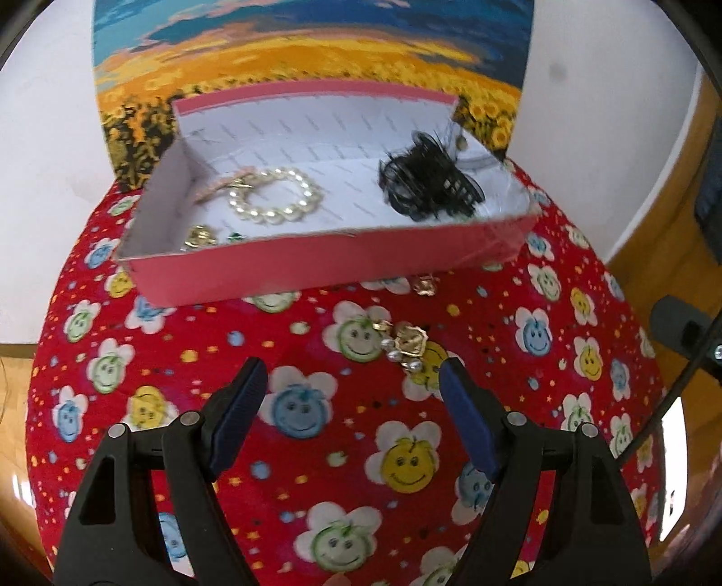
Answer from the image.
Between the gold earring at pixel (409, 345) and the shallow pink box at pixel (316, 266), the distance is 68 mm.
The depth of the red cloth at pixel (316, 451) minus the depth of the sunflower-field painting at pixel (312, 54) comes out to -76 mm.
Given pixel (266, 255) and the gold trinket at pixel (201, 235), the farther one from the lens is the gold trinket at pixel (201, 235).
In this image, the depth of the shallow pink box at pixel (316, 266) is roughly 153 mm.
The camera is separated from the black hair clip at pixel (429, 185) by 194 mm.
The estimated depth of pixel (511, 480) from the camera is 47 mm.
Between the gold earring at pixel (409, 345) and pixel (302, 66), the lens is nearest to the gold earring at pixel (409, 345).
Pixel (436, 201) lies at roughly 207 mm from the camera.
